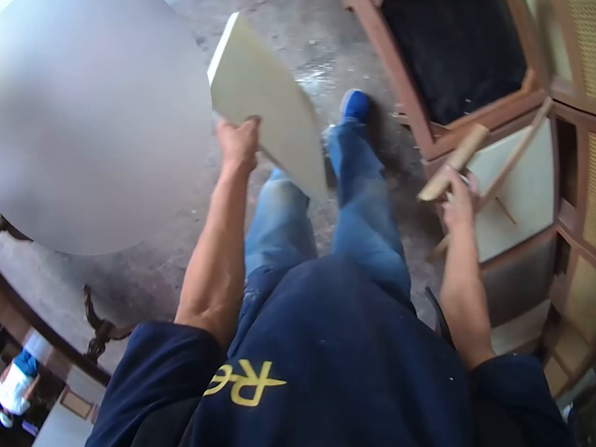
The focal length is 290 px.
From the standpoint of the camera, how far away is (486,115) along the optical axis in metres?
0.580

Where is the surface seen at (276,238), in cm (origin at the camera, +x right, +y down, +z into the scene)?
(-4.5, 3.2, 61.5)

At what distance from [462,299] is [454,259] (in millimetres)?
81

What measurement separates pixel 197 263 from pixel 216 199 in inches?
3.96

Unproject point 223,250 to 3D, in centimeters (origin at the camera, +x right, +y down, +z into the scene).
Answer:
(-10.4, 3.9, 40.1)

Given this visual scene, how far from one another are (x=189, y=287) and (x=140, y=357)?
140mm

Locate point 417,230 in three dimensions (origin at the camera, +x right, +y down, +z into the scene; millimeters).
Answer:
(556, 36, 1277)

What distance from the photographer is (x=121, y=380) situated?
203 mm

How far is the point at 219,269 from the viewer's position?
387 millimetres

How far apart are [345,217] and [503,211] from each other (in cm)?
53.4

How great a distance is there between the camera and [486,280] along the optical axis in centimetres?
90.1

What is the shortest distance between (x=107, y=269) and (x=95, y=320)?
43.1cm

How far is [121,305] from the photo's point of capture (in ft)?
6.249

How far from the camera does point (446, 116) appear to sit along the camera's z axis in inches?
24.63

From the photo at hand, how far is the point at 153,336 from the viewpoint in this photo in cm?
26.5

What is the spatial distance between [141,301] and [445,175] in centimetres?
205.8

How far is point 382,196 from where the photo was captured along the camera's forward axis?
0.685 metres

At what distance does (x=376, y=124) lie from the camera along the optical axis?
107.4 cm
